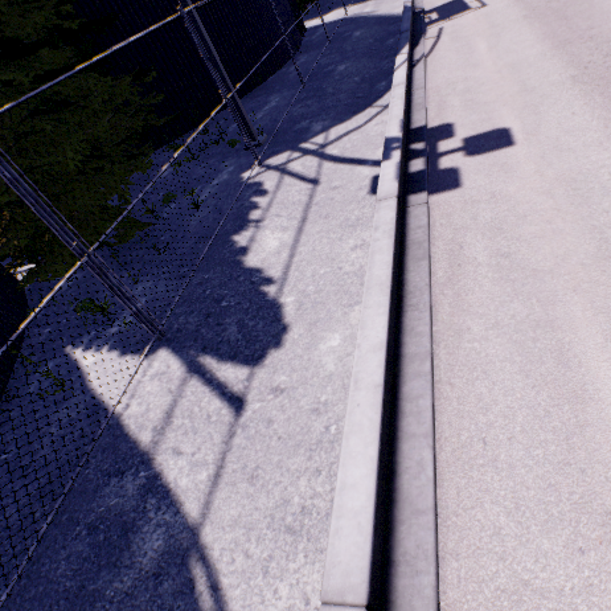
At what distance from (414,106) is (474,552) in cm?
858

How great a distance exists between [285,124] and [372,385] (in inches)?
372

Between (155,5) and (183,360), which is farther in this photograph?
(155,5)

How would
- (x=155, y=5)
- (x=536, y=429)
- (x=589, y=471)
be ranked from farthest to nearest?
(x=155, y=5) → (x=536, y=429) → (x=589, y=471)

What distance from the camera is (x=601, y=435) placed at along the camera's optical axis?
2980 millimetres

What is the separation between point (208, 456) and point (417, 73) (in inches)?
399

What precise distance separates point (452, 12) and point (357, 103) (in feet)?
20.4

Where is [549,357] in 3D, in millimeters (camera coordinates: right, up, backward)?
(2180, -466, -3596)

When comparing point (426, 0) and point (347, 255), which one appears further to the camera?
point (426, 0)

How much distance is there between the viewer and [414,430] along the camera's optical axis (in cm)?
358

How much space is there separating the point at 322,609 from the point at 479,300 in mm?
3152

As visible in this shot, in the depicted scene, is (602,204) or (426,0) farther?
(426,0)

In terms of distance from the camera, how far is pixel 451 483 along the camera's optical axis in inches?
126

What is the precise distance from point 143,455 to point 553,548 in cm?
399

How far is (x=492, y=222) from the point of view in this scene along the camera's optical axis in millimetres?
5229

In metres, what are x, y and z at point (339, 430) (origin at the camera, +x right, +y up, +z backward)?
(0.35, -1.25, -4.23)

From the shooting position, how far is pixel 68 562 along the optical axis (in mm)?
4089

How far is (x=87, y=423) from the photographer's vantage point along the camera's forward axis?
5454 millimetres

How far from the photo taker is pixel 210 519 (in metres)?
4.13

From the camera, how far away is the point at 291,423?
14.9 feet

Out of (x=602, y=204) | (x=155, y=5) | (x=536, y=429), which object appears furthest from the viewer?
(x=155, y=5)

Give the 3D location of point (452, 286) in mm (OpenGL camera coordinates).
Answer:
(1700, 218, -4717)

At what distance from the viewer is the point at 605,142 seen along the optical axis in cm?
548
